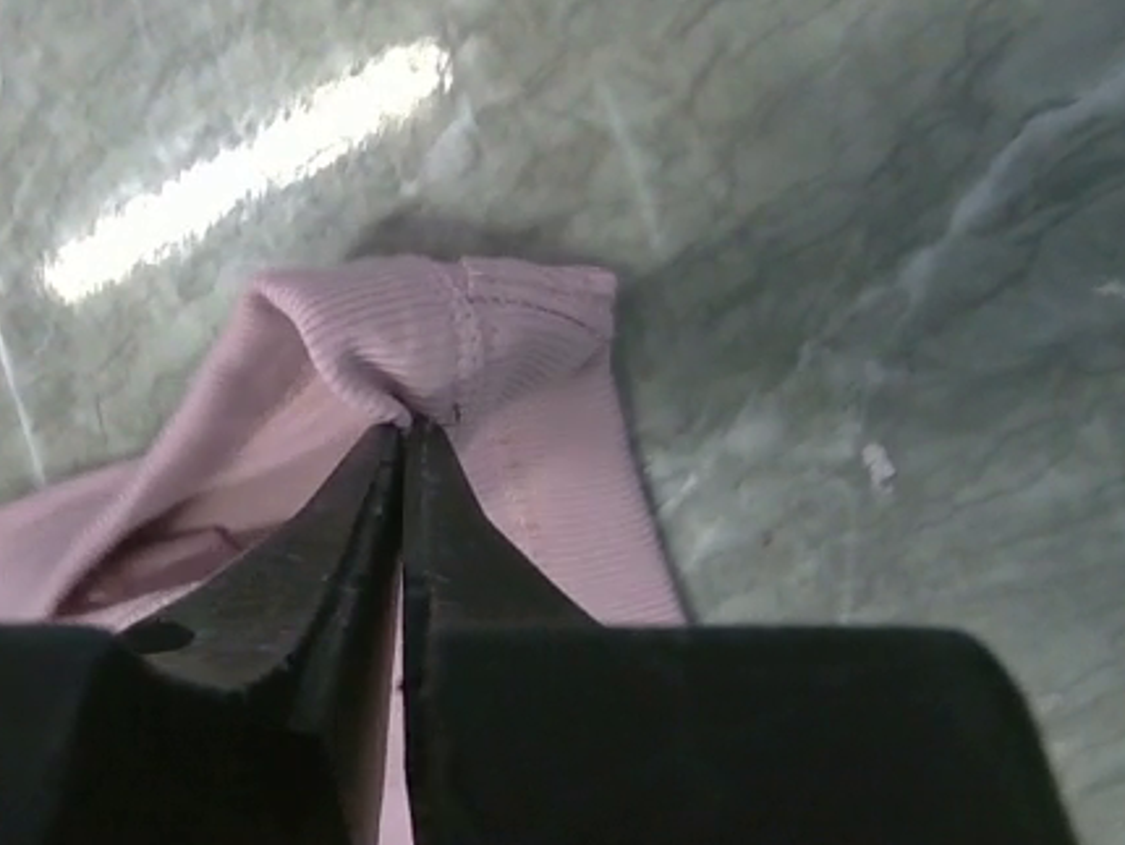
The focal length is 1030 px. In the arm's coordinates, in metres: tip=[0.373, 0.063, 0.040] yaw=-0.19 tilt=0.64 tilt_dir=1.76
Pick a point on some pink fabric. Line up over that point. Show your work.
Pink fabric: at (487, 349)
Where the gripper would land: (434, 415)
Offset right in the picture ≈ 0.007 m
Offset up in the picture ≈ 0.011 m
Picture right, in the arm's axes = (cos(yaw), sin(yaw)) = (cos(-0.19), sin(-0.19)) = (0.982, -0.189)
Picture up, in the arm's axes = (-sin(yaw), cos(yaw)) = (0.189, 0.982)
Move = offset right * picture right + offset up * picture up = 0.007 * (0.982, -0.189) + 0.011 * (0.189, 0.982) = (0.009, 0.009) m
New position = tip + move = (0.373, 0.063) + (0.009, 0.009) = (0.382, 0.072) m
Distance to move = sqrt(0.009^2 + 0.009^2) = 0.013 m
Lined up before moving (within 0.02 m)? 0.013 < 0.02, so yes
